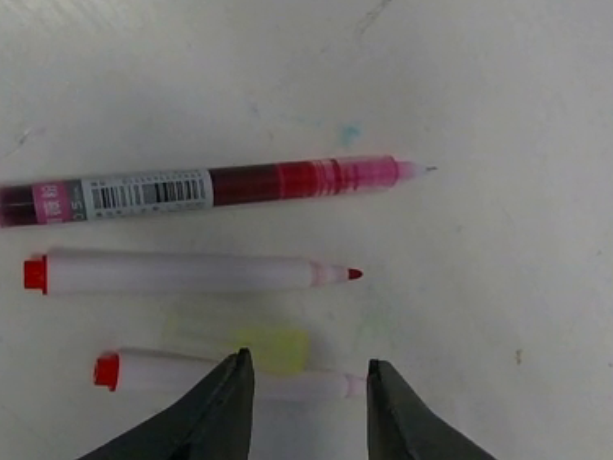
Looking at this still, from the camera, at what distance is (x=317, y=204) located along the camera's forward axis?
0.179 meters

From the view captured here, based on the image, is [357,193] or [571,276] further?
[571,276]

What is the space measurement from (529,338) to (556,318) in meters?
0.013

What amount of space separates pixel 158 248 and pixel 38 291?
0.031 m

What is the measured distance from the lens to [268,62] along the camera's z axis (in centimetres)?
16.6

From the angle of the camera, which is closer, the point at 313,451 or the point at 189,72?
the point at 189,72

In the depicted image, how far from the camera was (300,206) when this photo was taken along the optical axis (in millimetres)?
178

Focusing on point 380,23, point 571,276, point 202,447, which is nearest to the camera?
point 202,447

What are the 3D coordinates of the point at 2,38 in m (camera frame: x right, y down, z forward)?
(-0.065, -0.041, 0.144)

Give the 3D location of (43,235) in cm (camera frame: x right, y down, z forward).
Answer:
(-6.3, 0.2, 15.6)

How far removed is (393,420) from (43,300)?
99 millimetres

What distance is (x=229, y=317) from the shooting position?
177mm

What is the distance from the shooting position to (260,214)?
174mm

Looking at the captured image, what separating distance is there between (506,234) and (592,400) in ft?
0.288

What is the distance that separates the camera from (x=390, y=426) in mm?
98

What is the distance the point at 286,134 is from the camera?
0.563 ft

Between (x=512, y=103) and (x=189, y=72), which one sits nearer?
(x=189, y=72)

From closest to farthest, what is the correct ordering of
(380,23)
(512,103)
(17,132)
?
(17,132) → (380,23) → (512,103)

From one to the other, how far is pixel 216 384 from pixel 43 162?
0.232 feet

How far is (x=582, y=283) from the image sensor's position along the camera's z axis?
0.732 feet

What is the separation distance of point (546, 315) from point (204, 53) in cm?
14.5

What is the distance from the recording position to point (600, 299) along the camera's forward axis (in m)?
0.228

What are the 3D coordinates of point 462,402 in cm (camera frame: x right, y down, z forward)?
(5.4, 6.0, 21.6)
